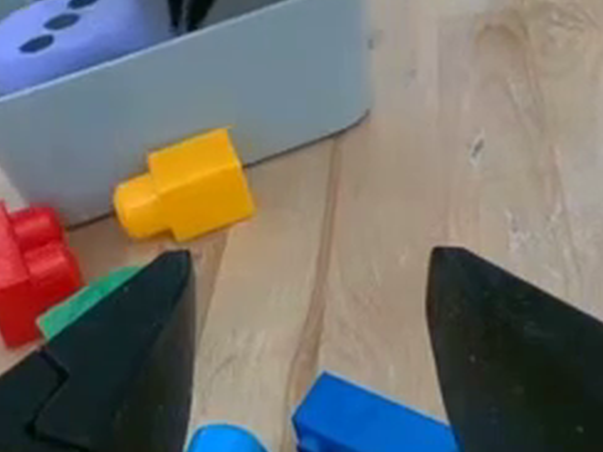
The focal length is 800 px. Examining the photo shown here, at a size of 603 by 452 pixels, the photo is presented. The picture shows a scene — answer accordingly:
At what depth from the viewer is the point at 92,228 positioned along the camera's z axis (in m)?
0.378

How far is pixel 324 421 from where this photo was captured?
0.789 feet

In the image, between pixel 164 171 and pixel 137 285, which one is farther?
pixel 164 171

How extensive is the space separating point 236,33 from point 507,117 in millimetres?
137

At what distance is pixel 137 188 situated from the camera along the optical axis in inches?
13.66

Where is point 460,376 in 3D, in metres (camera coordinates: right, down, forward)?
(0.018, 0.017, 0.096)

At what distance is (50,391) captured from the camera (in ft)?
0.215

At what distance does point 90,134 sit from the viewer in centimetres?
34.7

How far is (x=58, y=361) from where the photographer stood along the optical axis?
71 mm

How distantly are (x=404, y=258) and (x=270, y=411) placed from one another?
8.4cm

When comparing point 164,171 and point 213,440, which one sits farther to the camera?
point 164,171

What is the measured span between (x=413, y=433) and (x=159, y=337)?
0.167m

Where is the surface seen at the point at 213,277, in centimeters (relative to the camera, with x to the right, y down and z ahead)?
(-3.8, 2.1, 33.8)

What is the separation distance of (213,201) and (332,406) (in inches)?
5.21

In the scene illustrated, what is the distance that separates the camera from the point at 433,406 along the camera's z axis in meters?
0.275

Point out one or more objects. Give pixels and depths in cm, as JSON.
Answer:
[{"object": "blue block", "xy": [381, 445], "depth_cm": 23.2}, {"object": "grey bin", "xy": [253, 65], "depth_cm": 34.2}]

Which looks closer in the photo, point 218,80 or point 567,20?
point 218,80

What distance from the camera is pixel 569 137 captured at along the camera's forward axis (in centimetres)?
36.1
